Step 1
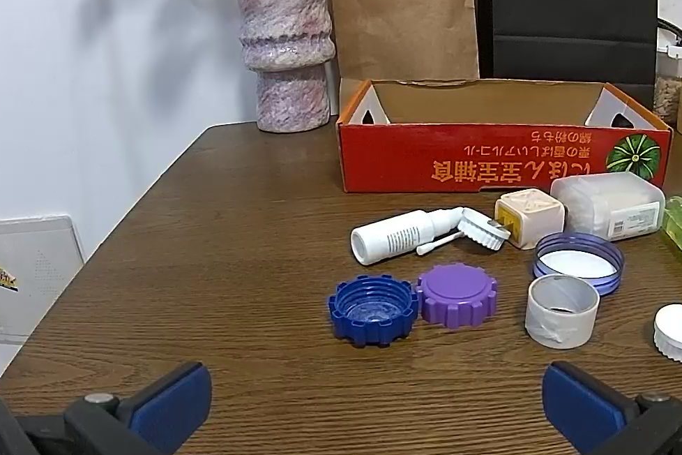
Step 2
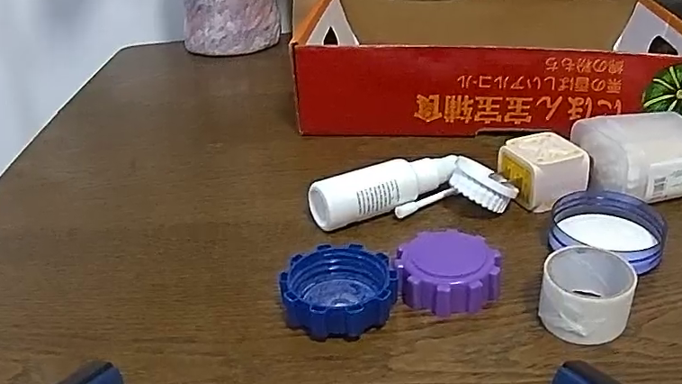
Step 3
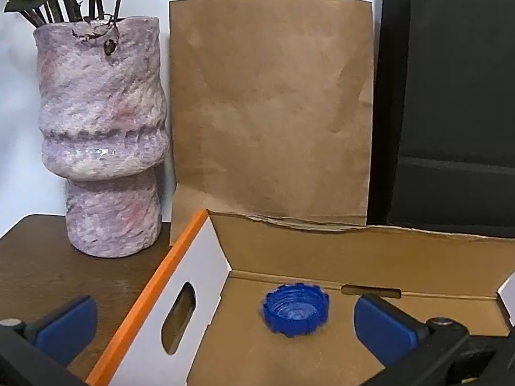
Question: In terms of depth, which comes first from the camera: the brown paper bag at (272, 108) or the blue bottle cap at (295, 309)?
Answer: The blue bottle cap is closest.

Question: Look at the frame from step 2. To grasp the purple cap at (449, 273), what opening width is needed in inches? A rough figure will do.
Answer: Maybe 2 inches.

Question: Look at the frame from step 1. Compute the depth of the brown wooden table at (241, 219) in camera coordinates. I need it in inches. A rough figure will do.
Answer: The depth is 19 inches.

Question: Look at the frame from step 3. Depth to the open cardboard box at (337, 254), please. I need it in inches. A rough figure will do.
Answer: The camera is 14 inches from the open cardboard box at (337, 254).

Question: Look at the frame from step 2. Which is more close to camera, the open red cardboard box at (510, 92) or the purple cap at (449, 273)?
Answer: the purple cap

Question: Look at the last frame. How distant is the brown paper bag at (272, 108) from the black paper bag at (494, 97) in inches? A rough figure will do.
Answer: Roughly 9 inches.

